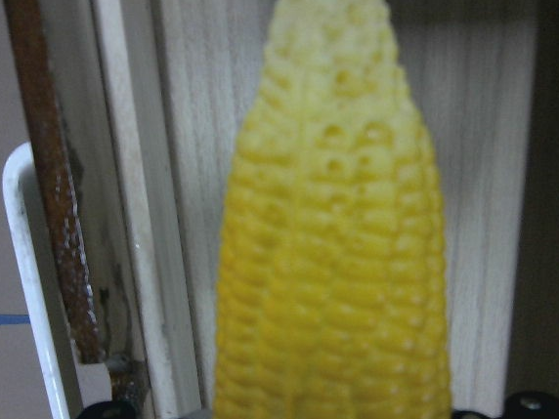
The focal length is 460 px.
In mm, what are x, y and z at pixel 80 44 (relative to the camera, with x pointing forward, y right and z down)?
(133, -58, -48)

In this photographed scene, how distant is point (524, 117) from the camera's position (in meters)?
0.187

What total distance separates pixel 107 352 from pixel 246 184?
0.308 ft

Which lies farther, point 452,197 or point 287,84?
point 452,197

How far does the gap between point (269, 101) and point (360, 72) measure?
0.019 metres

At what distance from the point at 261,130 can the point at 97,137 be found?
7.1cm

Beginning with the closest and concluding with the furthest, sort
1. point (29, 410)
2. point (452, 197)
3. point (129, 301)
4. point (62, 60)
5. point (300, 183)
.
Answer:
point (300, 183)
point (62, 60)
point (129, 301)
point (452, 197)
point (29, 410)

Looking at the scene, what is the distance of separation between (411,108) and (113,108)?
0.095 metres

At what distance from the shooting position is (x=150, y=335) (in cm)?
17.2

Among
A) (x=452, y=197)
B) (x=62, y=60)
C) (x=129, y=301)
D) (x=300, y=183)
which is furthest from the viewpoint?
(x=452, y=197)

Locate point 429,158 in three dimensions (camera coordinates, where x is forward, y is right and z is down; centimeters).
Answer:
(10.2, 3.4, -1.1)

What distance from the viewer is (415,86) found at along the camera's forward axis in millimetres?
184

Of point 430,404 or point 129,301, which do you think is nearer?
point 430,404

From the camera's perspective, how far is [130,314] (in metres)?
0.165

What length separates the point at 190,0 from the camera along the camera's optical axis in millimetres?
170

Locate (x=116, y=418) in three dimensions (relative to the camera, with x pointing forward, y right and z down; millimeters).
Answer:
(111, -40, 51)

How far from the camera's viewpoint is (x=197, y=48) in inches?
6.86

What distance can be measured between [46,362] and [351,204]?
0.149m

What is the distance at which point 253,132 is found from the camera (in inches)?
3.79

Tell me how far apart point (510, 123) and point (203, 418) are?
6.35 inches

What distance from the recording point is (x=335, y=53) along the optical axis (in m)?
0.092

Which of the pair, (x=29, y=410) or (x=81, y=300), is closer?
(x=81, y=300)

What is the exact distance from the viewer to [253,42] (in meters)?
0.175
